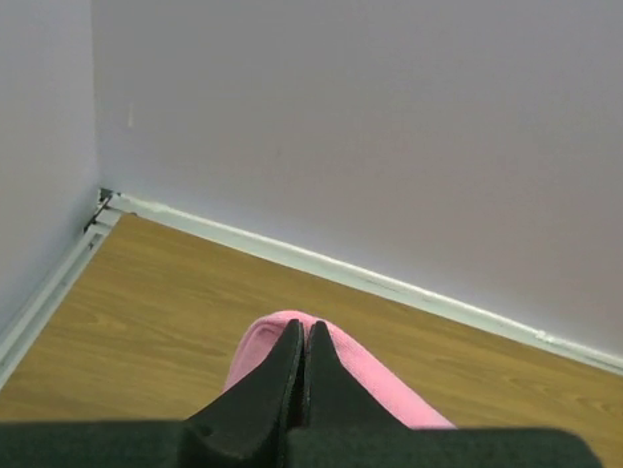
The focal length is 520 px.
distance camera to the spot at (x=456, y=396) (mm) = 578
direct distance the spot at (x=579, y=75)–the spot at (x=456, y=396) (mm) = 356
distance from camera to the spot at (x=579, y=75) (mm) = 476
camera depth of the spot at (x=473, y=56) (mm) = 486
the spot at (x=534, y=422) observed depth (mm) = 581
